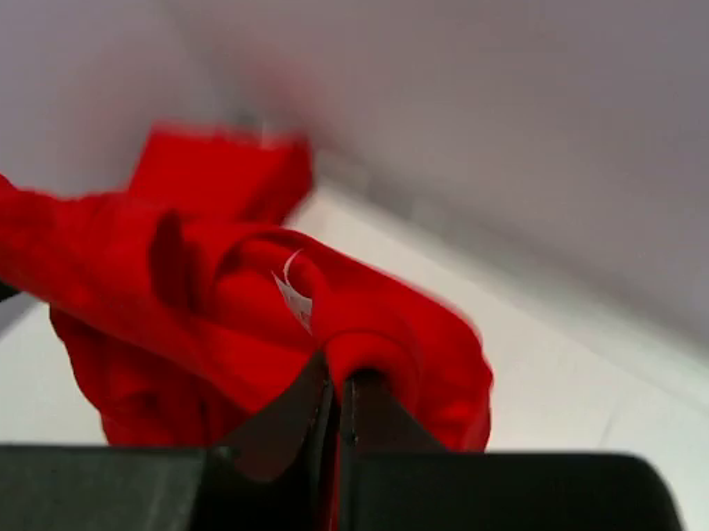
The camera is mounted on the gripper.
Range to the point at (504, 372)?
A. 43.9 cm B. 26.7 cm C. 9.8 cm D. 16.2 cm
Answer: A
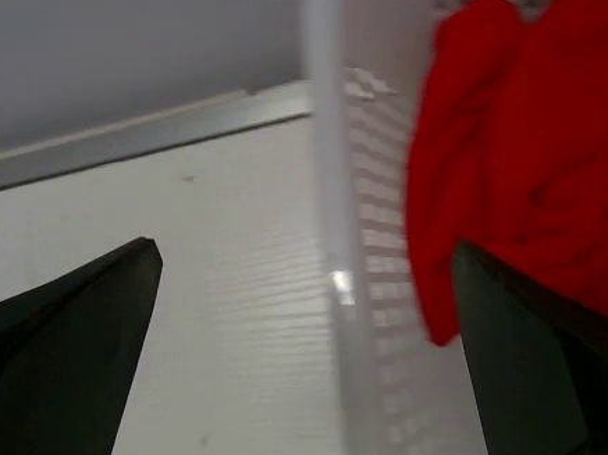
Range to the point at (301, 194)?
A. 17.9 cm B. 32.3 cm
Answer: B
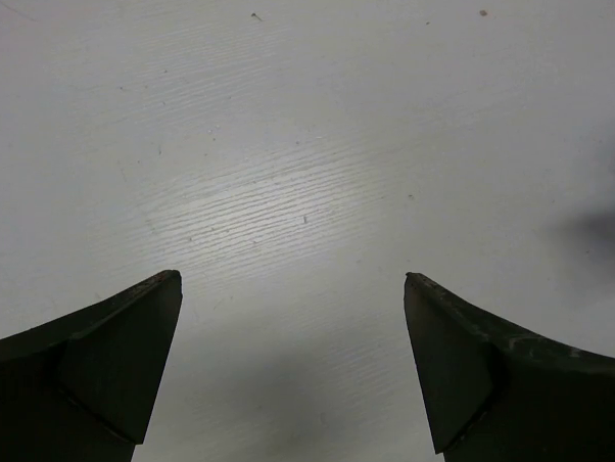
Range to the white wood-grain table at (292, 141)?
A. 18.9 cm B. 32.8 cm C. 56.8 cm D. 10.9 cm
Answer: B
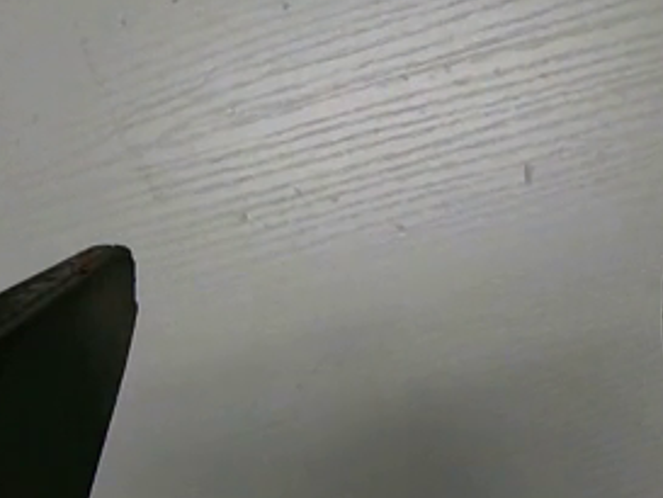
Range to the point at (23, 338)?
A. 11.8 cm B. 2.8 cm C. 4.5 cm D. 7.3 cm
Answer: A
